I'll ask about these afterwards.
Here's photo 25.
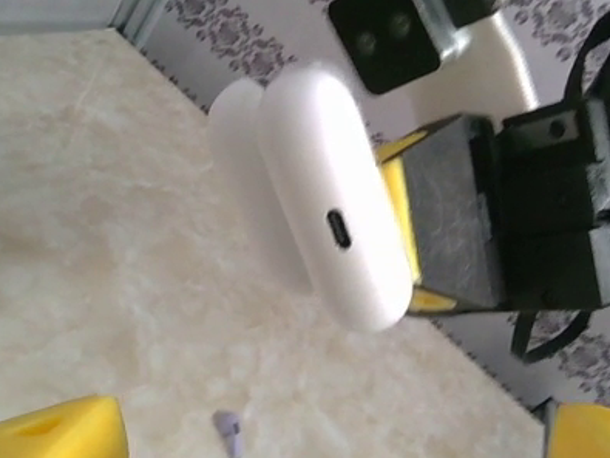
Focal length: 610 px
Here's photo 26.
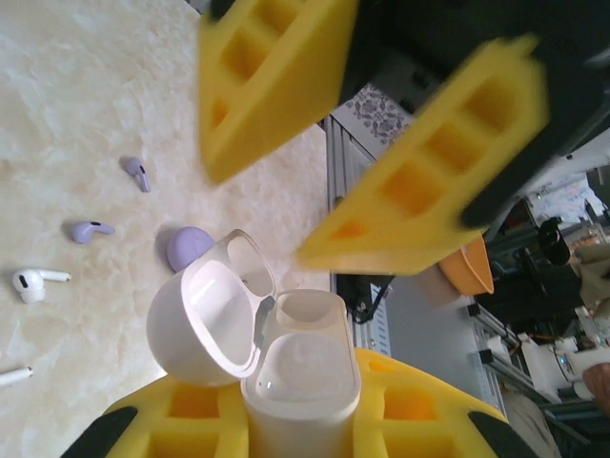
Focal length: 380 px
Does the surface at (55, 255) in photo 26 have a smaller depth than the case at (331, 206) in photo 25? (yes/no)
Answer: No.
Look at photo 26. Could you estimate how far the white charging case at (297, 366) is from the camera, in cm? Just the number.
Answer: 7.0
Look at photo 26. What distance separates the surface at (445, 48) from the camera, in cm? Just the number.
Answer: 11.0
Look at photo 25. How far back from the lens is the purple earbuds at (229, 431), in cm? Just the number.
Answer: 43.1
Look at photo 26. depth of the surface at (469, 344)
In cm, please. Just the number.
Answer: 79.9
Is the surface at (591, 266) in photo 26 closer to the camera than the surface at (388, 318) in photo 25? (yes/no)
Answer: No.
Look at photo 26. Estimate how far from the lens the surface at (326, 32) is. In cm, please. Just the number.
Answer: 9.0
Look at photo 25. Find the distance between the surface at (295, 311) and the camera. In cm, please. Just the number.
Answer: 57.6
